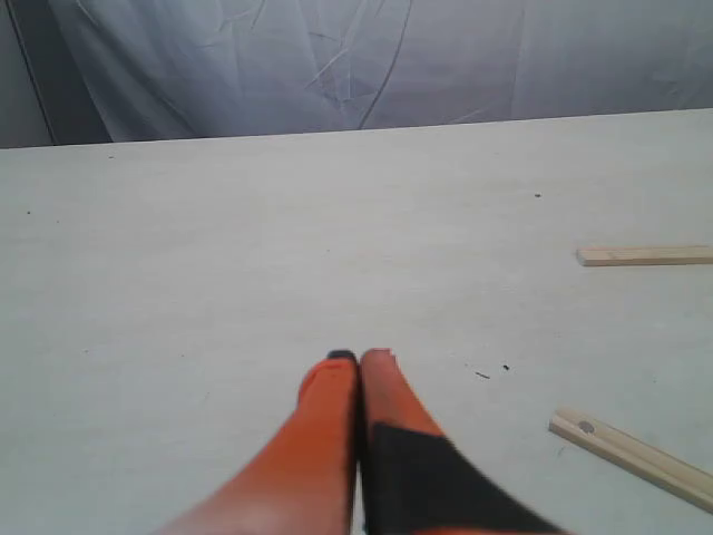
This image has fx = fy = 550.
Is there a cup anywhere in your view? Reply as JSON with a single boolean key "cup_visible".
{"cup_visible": false}

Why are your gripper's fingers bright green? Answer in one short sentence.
My gripper's fingers aren't green; they look orange-red and black.

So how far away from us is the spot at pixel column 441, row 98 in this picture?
0.828 m.

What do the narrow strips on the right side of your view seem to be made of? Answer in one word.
Wood

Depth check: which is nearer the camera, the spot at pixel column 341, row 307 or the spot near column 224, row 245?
The spot at pixel column 341, row 307.

